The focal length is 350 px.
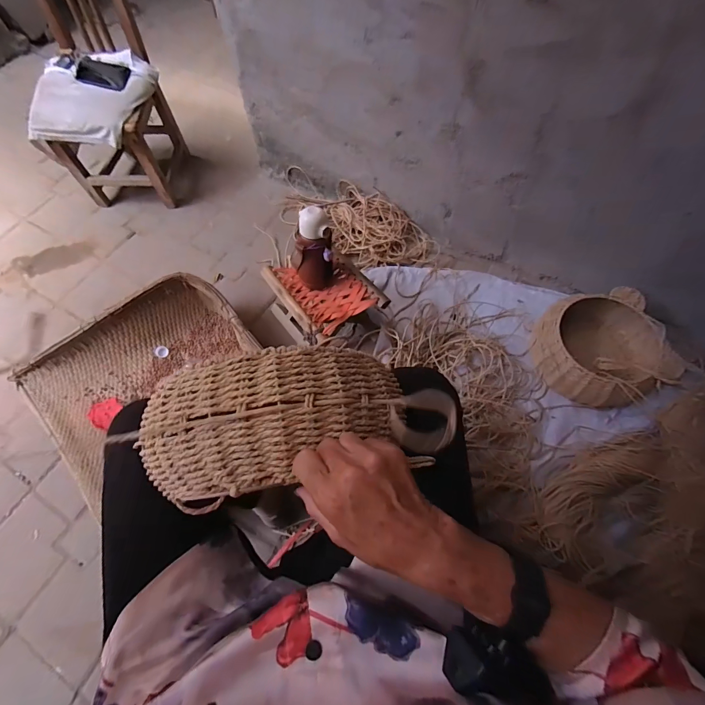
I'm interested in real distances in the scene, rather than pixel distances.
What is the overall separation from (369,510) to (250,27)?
128.0 cm

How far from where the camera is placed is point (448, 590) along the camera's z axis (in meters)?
0.255

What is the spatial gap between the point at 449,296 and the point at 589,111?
548 millimetres

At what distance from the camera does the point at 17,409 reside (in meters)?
0.969

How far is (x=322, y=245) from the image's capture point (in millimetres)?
829

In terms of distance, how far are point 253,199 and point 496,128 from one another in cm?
88.7

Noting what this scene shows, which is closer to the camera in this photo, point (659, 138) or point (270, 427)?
point (270, 427)

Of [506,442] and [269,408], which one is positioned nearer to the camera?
[269,408]

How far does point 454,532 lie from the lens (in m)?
0.270

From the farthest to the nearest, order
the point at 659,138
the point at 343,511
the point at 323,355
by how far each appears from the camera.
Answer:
the point at 659,138
the point at 323,355
the point at 343,511

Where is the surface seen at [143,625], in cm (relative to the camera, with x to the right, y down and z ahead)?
(-20.8, 27.2, 35.0)

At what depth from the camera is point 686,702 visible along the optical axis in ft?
0.742

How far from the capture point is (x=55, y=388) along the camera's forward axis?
3.169 ft

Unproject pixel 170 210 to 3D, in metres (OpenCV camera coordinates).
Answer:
(-0.686, -0.536, 1.326)

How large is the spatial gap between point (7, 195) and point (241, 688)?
6.643ft

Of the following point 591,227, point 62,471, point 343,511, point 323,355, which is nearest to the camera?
point 343,511

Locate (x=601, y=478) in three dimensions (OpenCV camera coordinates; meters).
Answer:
(0.550, 0.278, 0.776)

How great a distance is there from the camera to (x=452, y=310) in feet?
3.685

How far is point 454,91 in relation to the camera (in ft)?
2.797

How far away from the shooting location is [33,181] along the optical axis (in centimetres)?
149.5

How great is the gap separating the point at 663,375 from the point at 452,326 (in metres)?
0.537

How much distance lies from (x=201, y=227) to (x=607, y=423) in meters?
1.452

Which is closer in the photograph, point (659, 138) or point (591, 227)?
point (659, 138)
